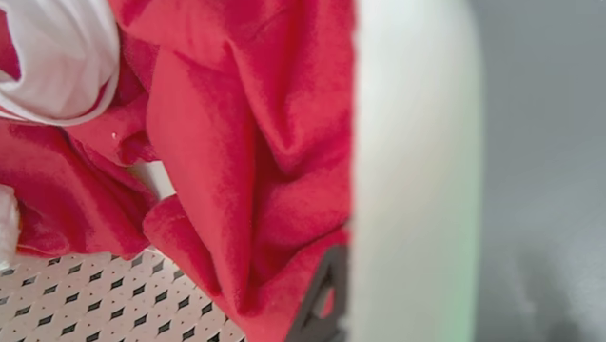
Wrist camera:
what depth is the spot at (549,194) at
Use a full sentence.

From where the picture was taken, the spot at (549,194) is about 35.8cm away.

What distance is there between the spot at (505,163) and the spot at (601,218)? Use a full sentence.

Measured in 3D, the distance from the spot at (505,163) to the spot at (601,218) is 8.8cm.

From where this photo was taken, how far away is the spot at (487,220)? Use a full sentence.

The depth of the spot at (487,220) is 38.3cm.

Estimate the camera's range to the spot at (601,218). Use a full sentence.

The distance from the camera to the spot at (601,218) comes out to 34.6cm.

